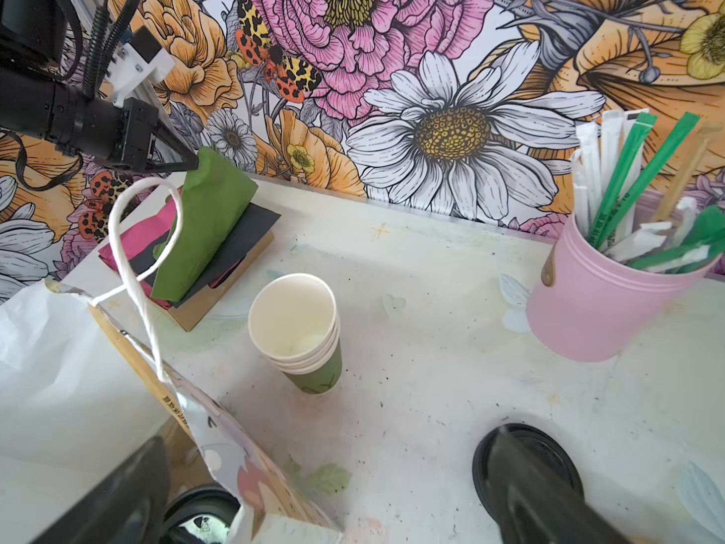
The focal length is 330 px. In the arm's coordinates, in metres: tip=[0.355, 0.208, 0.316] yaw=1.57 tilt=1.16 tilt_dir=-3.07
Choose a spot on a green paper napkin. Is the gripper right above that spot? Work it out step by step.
Green paper napkin: pixel (220, 189)
Spot straight below the gripper: (379, 525)
Error right in the image ≈ -0.185 m
Error up in the image ≈ 0.367 m
Image right, in the arm's axes = (cos(yaw), sin(yaw)) = (cos(1.57), sin(1.57)) = (0.001, 1.000)
Image up, in the arm's axes = (-sin(yaw), cos(yaw)) = (-1.000, 0.001)
Move = error right * image right + error up * image up = -0.185 * (0.001, 1.000) + 0.367 * (-1.000, 0.001) = (-0.367, -0.185) m
Goal = tip + move = (0.355, 0.208) + (-0.367, -0.185) = (-0.012, 0.023) m
Length of the move = sqrt((-0.367)^2 + (-0.185)^2) = 0.411 m
Lined up (within 0.02 m)? 0.411 >= 0.02, so no
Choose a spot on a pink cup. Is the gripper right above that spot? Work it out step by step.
Pink cup: pixel (594, 301)
Spot straight below the gripper: (379, 525)
Error right in the image ≈ 0.226 m
Error up in the image ≈ 0.152 m
Image right, in the arm's axes = (cos(yaw), sin(yaw)) = (cos(1.57), sin(1.57)) = (0.001, 1.000)
Image up, in the arm's axes = (-sin(yaw), cos(yaw)) = (-1.000, 0.001)
Move = error right * image right + error up * image up = 0.226 * (0.001, 1.000) + 0.152 * (-1.000, 0.001) = (-0.152, 0.226) m
Goal = tip + move = (0.355, 0.208) + (-0.152, 0.226) = (0.203, 0.434) m
Length of the move = sqrt((-0.152)^2 + 0.226^2) = 0.272 m
Lined up (within 0.02 m)? 0.272 >= 0.02, so no
